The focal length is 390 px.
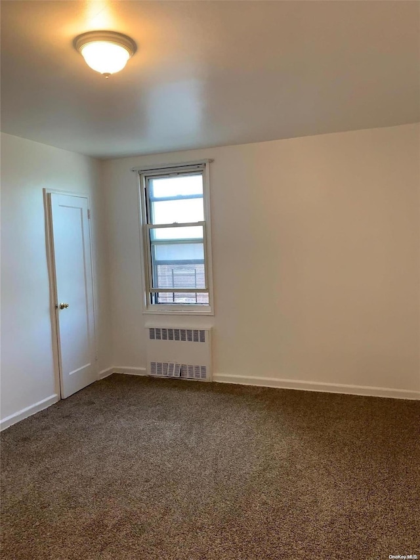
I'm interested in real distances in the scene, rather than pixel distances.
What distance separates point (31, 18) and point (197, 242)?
2932 mm

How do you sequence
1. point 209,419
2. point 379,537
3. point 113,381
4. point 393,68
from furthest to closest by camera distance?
point 113,381 > point 209,419 > point 393,68 > point 379,537

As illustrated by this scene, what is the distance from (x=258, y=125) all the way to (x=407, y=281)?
2083 millimetres

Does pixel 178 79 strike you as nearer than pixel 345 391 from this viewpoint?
Yes

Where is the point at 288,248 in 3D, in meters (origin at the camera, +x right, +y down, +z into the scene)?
(0.84, -0.34, 4.13)

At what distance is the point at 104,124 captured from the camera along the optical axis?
332cm

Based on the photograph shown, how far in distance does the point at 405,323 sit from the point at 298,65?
2677 millimetres

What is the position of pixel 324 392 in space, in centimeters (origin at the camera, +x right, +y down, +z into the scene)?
(121, 119, 408)

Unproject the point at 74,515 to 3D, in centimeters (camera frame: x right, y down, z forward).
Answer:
(-80, 140, 229)

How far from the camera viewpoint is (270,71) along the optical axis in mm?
2377

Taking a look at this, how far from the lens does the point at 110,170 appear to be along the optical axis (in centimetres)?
479

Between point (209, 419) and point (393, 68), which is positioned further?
point (209, 419)

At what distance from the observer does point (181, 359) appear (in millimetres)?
4629

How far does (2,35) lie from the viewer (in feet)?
6.23

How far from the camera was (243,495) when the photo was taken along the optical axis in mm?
2422

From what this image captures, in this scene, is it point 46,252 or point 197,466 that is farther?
point 46,252

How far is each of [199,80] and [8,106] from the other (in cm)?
144

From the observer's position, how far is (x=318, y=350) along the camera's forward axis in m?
4.12

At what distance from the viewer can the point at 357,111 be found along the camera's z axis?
3.22m

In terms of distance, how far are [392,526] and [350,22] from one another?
2628 millimetres

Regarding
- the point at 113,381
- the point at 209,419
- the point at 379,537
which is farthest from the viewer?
the point at 113,381

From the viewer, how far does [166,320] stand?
15.4 feet

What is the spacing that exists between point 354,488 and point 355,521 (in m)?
0.31
